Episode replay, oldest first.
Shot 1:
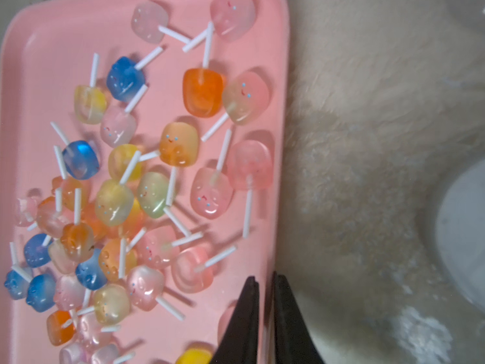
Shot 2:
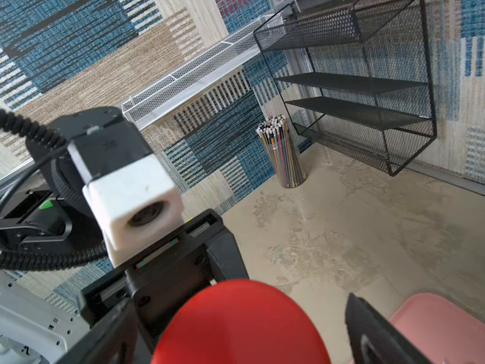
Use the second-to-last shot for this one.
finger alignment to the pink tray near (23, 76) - 19.4 cm to the left, 7.1 cm up
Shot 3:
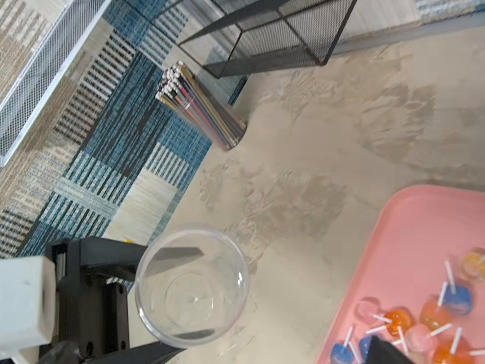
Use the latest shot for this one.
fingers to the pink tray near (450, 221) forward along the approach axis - 18.6 cm
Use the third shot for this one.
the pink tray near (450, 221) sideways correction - 21.5 cm to the right
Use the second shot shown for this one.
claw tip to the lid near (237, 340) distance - 1.2 cm
